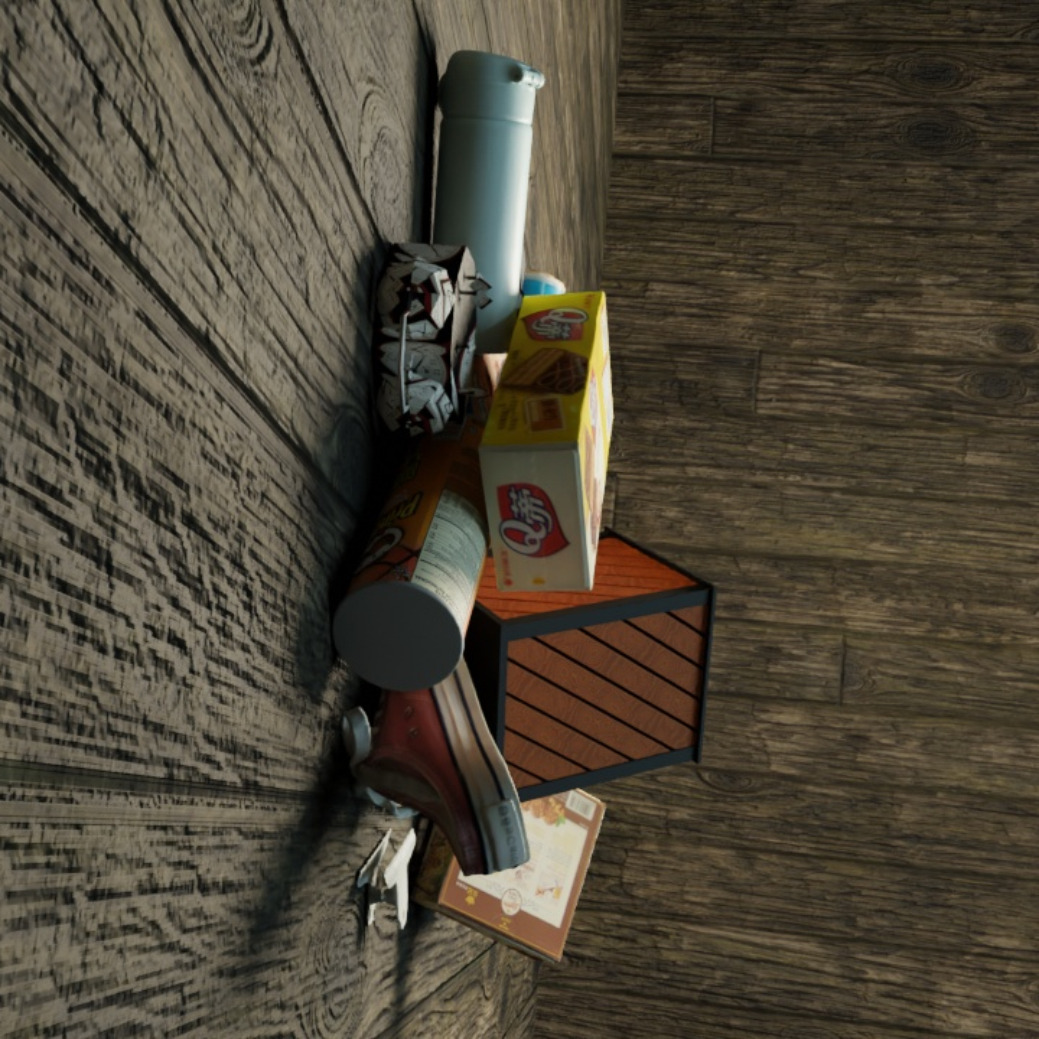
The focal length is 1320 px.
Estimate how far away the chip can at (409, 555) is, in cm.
83.1
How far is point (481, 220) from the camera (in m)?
0.908
